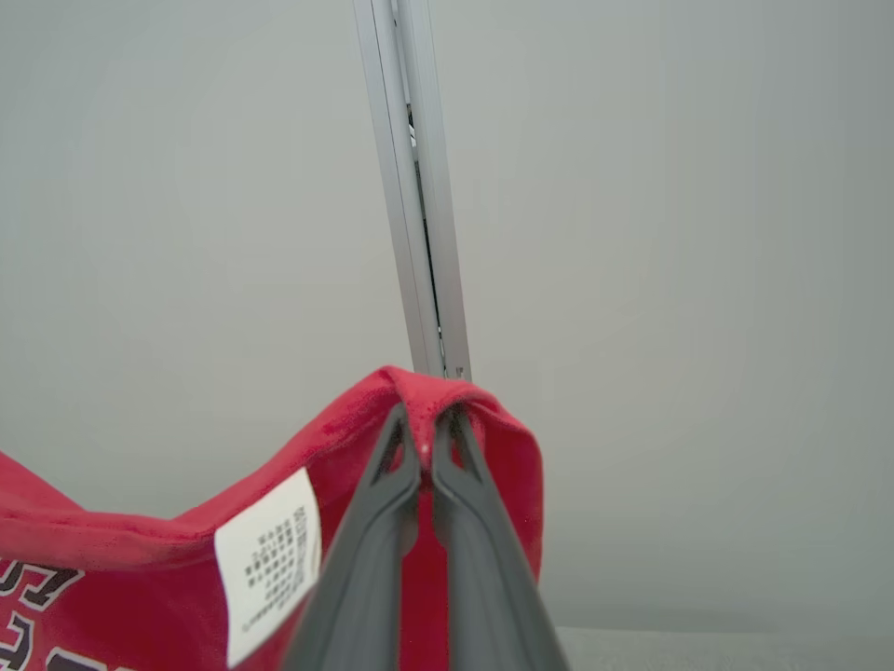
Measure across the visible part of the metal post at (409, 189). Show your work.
Physical size ≈ 7.4 cm
Edges: (385, 193), (450, 185)
Size in the image = √((450 - 385)² + (193 - 185)²) = 65 px
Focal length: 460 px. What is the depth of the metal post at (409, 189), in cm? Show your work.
Depth = focal length · physical size / size in the image = 460 · 7.4 / 65 = 52.4 cm
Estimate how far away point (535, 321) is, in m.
0.529
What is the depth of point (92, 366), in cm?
67.1
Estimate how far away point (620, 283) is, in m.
0.496
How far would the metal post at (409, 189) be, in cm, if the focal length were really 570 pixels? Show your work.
Depth = focal length · physical size / size in the image = 570 · 7.4 / 65 = 64.9 cm
